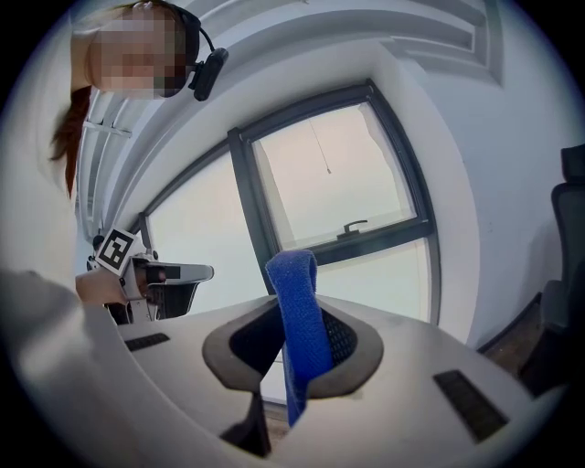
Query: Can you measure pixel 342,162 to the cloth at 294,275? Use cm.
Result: approx. 76.2 cm
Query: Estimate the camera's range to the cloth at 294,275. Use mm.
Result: approx. 81 mm
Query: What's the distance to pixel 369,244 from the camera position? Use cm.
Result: approx. 61.2 cm
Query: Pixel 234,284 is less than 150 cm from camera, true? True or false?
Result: true
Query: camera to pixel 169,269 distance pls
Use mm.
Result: approx. 155 mm
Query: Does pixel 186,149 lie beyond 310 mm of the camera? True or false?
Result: true
